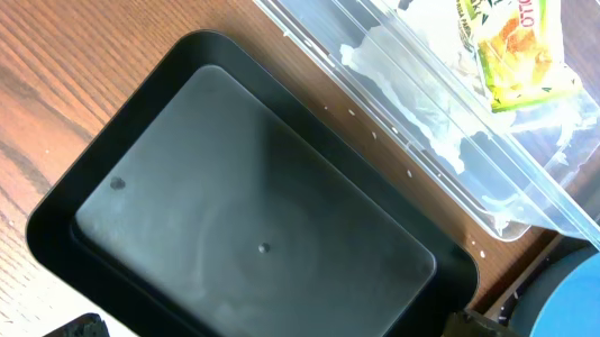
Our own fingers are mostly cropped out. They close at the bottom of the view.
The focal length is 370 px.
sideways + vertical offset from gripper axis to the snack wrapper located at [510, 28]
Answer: 15.7 cm right, 7.1 cm up
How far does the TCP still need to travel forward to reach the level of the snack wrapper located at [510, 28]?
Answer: about 19.6 cm
